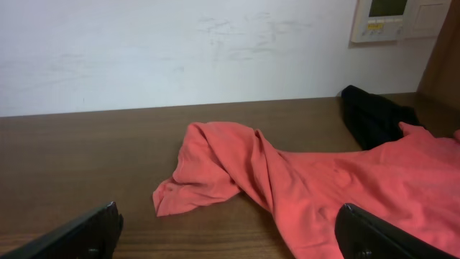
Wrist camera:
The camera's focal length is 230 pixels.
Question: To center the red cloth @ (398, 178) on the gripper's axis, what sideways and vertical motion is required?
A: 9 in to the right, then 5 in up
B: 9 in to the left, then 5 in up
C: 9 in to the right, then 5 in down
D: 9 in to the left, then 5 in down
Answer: C

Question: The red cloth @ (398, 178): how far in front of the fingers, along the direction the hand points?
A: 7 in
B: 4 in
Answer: A

